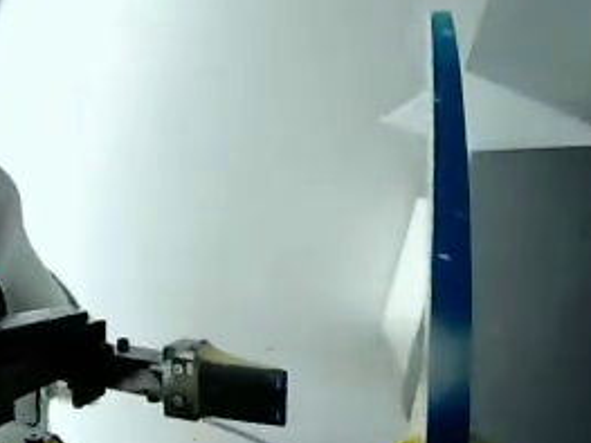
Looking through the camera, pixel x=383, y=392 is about 159 cm away.
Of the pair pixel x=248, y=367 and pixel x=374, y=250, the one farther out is pixel x=374, y=250.
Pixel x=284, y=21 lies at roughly 146 cm from the camera.
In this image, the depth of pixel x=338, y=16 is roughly 145 cm.
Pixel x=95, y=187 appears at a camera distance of 154 cm.
